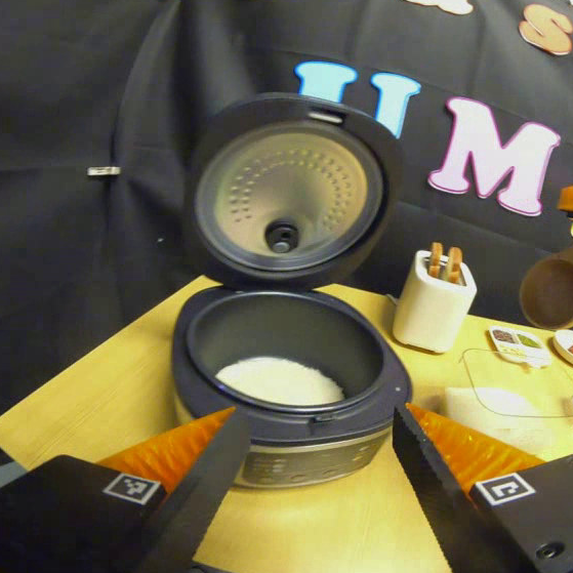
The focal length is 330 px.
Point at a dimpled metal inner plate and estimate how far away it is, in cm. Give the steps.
Pixel: (292, 175)
Edges: (196, 210), (383, 181)
Span in the image = sqrt((383 - 196)^2 + (210 - 181)^2) = 189 px
Real span: about 20.1 cm
Distance = focal length * real span / span in the image = 330 * 20.1 / 189 = 35.1 cm
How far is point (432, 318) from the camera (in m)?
0.577
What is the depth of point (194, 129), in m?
0.786
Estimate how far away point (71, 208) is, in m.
0.655
